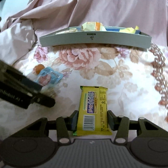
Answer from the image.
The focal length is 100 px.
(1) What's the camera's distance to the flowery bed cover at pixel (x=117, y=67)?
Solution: Along the camera's viewing axis, the flowery bed cover at pixel (x=117, y=67) is 26.1 centimetres out.
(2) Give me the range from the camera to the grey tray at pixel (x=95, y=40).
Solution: The camera is separated from the grey tray at pixel (x=95, y=40) by 24.4 centimetres.
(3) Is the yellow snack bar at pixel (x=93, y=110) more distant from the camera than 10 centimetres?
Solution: Yes.
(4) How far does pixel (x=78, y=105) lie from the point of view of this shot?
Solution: Along the camera's viewing axis, pixel (x=78, y=105) is 18.7 centimetres out.
